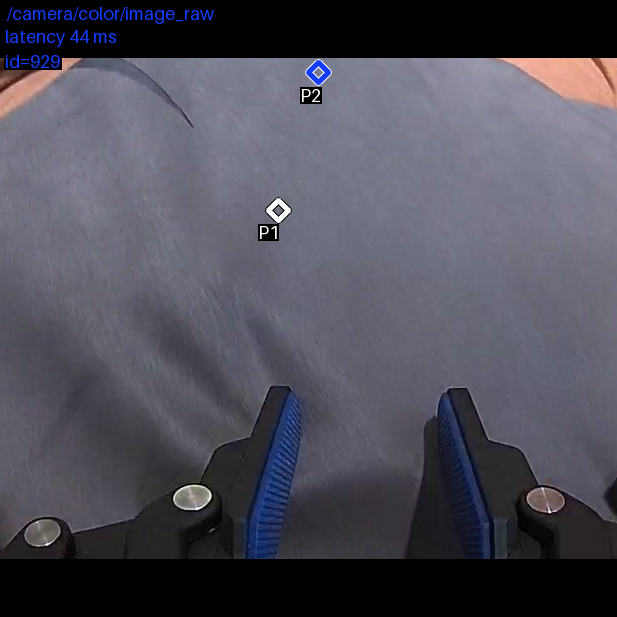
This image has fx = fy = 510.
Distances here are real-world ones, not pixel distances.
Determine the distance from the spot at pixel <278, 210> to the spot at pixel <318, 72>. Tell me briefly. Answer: Roughly 75 millimetres.
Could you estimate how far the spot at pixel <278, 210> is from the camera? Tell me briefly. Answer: Estimated at 158 millimetres.
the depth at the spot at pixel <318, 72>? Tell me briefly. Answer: Its depth is about 193 millimetres.
